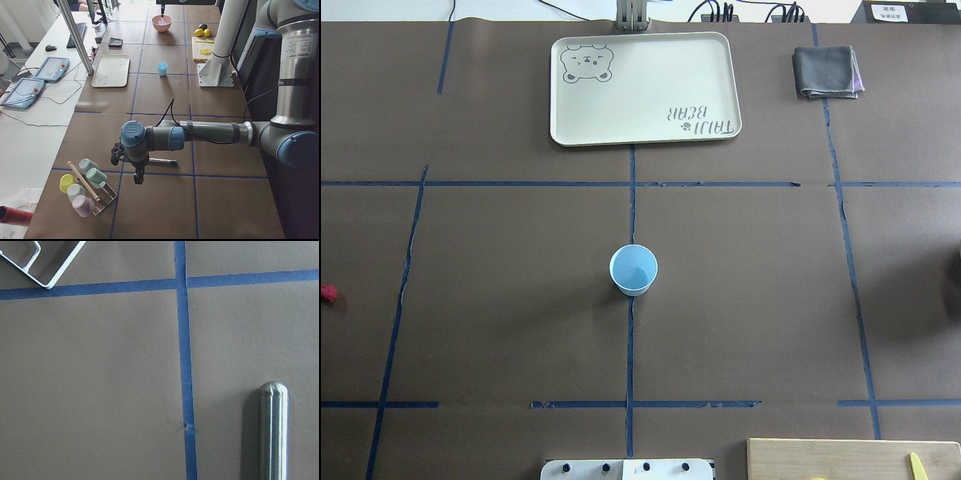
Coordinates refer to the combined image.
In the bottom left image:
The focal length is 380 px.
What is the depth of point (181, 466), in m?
0.353
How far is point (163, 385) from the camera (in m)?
0.351
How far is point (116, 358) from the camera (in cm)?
35.1
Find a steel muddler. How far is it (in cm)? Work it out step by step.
Position in the image: (273, 475)
Opposite edges: (259, 468), (287, 469)
Size in pixels = √((287 − 259)² + (469 − 468)²) = 28 px
Actual size ≈ 2.4 cm
Distance from the camera = focal length × actual size ÷ size in pixels = 380 × 2.4 ÷ 28 = 32.6 cm
